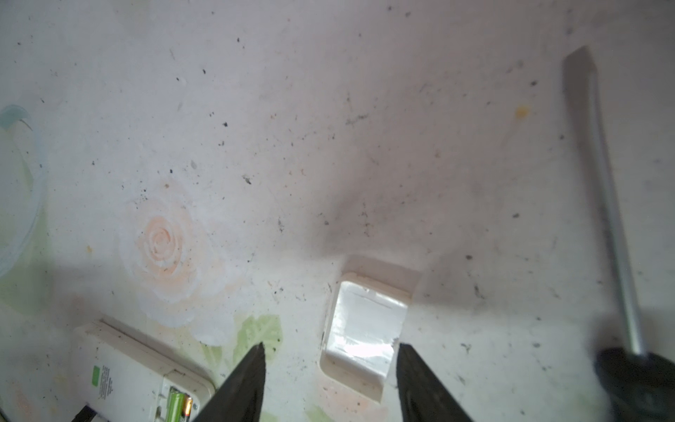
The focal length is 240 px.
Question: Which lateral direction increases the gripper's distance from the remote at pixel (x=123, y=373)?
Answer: Right.

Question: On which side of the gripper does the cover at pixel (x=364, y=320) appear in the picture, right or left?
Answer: Right.

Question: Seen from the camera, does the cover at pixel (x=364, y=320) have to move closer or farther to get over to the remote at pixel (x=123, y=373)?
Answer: Farther.

